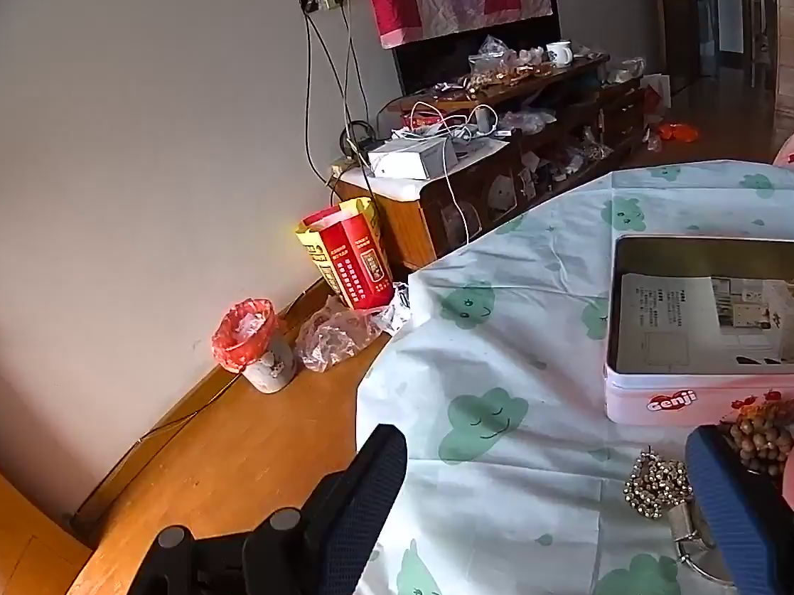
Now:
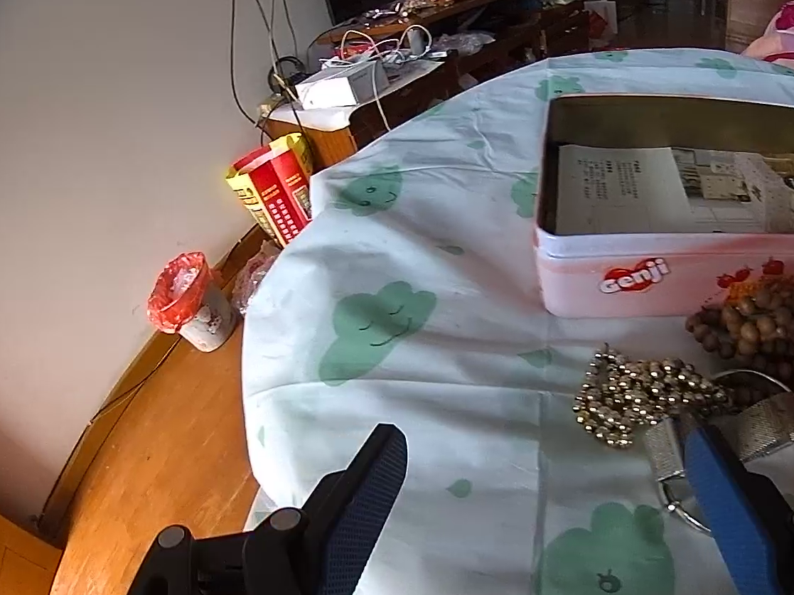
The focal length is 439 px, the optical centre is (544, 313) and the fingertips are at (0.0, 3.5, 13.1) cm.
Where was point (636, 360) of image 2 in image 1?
[669, 459]
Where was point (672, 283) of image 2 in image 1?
[699, 406]
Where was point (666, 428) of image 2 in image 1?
[683, 508]
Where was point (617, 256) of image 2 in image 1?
[660, 388]
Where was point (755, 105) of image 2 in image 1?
[781, 243]
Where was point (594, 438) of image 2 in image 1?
[636, 511]
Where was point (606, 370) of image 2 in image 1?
[648, 465]
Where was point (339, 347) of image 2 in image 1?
[454, 436]
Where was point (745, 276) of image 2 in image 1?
[751, 401]
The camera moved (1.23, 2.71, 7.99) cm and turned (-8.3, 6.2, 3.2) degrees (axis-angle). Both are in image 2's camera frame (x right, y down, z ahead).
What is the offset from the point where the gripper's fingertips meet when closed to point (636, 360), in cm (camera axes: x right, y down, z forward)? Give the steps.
Same point in image 1: (669, 459)
Lens distortion: too large to triangulate
Estimated depth ≈ 18.4 cm
Right of the camera = (x − centre x) × depth / focal length = (636 − 544) × 18.4 / 439 = 3.9 cm
Down from the camera = (y − centre y) × depth / focal length = (360 − 313) × 18.4 / 439 = 2.0 cm
From the fingertips = (right, down, depth) − fingertips = (3.9, 2.0, 18.4) − (0.0, 3.5, 13.1) = (3.9, -1.5, 5.3) cm
Is that point where the fingertips would close? no
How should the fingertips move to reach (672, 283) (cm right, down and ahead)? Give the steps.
Same point in image 1: (699, 406)
Lens distortion: too large to triangulate
Estimated depth ≈ 18.3 cm
Right of the camera ≈ 5.5 cm
Down from the camera ≈ -1.3 cm
From the fingertips = (right, down, depth) − fingertips = (5.5, -1.3, 18.3) − (0.0, 3.5, 13.1) = (5.5, -4.8, 5.2) cm
Is that point where the fingertips would close? no
